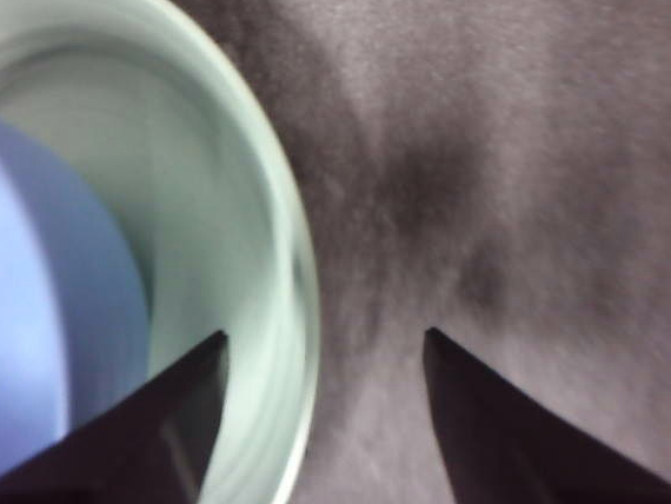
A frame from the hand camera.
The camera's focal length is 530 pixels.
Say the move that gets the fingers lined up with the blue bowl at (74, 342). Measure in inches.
left by 2.0 inches; up by 0.5 inches
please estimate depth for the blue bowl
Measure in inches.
about 4.1 inches
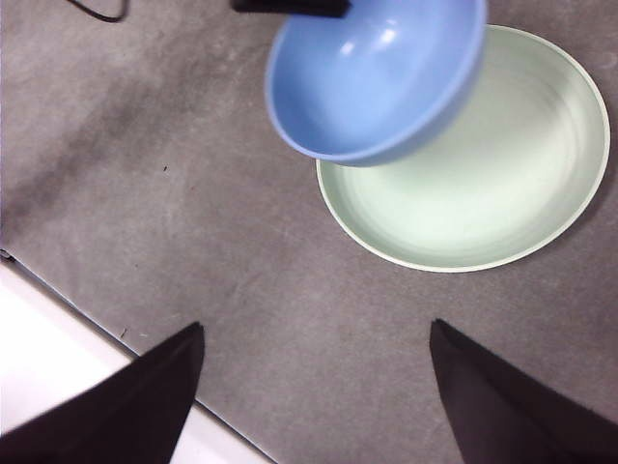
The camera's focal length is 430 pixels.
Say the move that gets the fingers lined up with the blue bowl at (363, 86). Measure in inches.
right by 1.2 inches; up by 2.2 inches
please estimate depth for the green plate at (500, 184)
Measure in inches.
about 12.4 inches
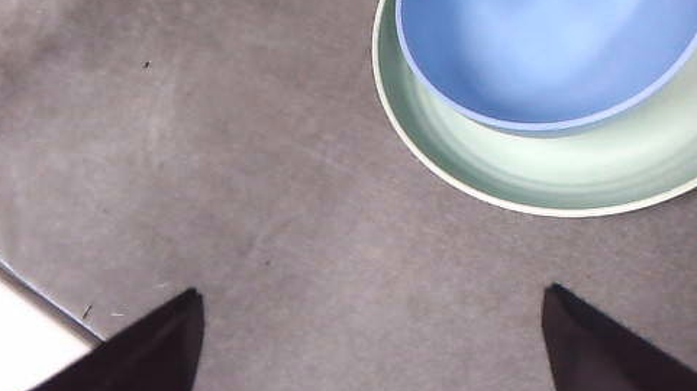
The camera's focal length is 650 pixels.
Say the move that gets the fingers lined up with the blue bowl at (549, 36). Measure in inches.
right by 3.6 inches; up by 0.2 inches
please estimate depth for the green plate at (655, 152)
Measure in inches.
about 11.9 inches
